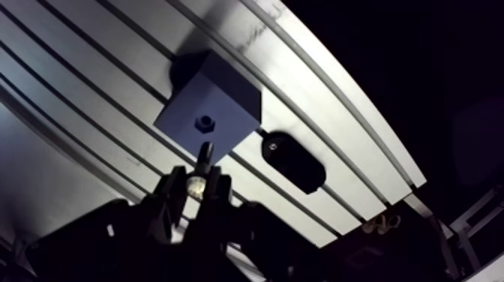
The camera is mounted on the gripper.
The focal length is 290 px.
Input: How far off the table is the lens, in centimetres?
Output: The camera is at 29.7 cm.
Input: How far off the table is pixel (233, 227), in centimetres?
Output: It's 21.2 cm up.
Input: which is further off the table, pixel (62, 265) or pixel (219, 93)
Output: It's pixel (62, 265).
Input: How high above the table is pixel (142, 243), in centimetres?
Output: Its height is 24.0 cm.
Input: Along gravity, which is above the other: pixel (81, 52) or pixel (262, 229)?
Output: Pixel (262, 229) is higher.
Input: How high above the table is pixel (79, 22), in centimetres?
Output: Its height is 0.0 cm.
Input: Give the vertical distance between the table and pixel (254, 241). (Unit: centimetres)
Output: It's 21.9 cm up.
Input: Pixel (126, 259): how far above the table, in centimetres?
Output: Its height is 25.0 cm.
